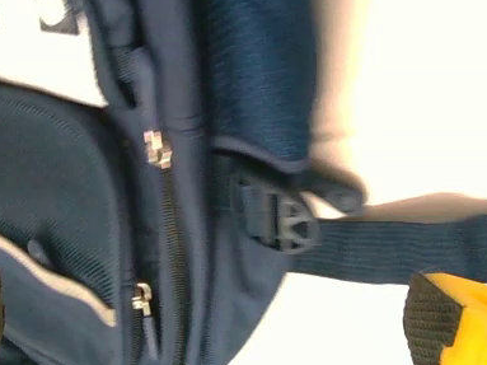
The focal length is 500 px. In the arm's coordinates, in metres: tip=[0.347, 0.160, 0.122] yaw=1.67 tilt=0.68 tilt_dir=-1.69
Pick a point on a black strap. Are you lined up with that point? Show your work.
Black strap: pixel (454, 243)
Where the gripper would land if it went straight down: (394, 134)
Offset right in the image ≈ 0.025 m
Offset up in the image ≈ -0.031 m
Image right, in the arm's axes = (cos(yaw), sin(yaw)) = (cos(1.67), sin(1.67)) = (-0.099, 0.995)
Image up, in the arm's axes = (-sin(yaw), cos(yaw)) = (-0.995, -0.099)
Move = offset right * image right + offset up * image up = 0.025 * (-0.099, 0.995) + (-0.031) * (-0.995, -0.099) = (0.028, 0.028) m
Target = tip + move = (0.347, 0.160) + (0.028, 0.028) = (0.375, 0.188) m
Length of the move = sqrt(0.028^2 + 0.028^2) = 0.040 m
Lined up (within 0.02 m)? 0.040 >= 0.02, so no
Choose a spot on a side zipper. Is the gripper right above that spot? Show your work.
Side zipper: pixel (139, 300)
Where the gripper would land if it went straight down: (394, 134)
Offset right in the image ≈ -0.088 m
Offset up in the image ≈ -0.089 m
Image right, in the arm's axes = (cos(yaw), sin(yaw)) = (cos(1.67), sin(1.67)) = (-0.099, 0.995)
Image up, in the arm's axes = (-sin(yaw), cos(yaw)) = (-0.995, -0.099)
Move = offset right * image right + offset up * image up = -0.088 * (-0.099, 0.995) + (-0.089) * (-0.995, -0.099) = (0.097, -0.079) m
Target = tip + move = (0.347, 0.160) + (0.097, -0.079) = (0.444, 0.081) m
Length of the move = sqrt(0.097^2 + (-0.079)^2) = 0.125 m
Lined up (within 0.02 m)? 0.125 >= 0.02, so no
